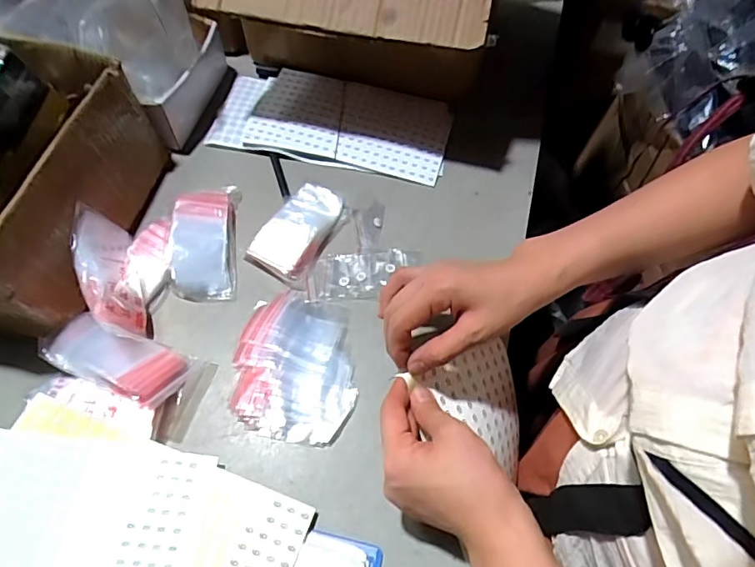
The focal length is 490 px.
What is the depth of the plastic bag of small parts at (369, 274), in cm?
51.8
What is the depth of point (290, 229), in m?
0.515
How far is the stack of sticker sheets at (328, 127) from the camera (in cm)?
62.1
